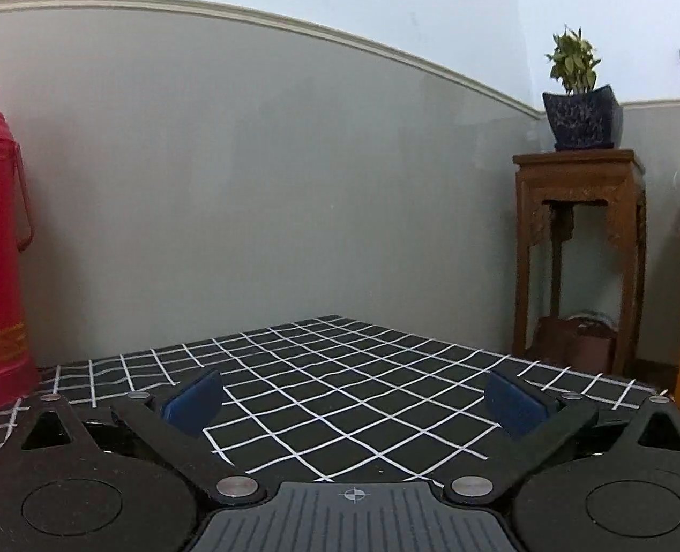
- Tell me the distance from the viewpoint to the potted plant at (578, 103). (Unit: centimetres) Answer in JSON.
- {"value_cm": 82.6}
- What's the range from the camera to point (344, 280), in centimetres? Answer in JSON.
- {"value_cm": 73.6}
- How far is point (524, 211) to the wooden plant stand at (628, 252), in centimetres? Answer in JSON.
- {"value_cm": 29.3}
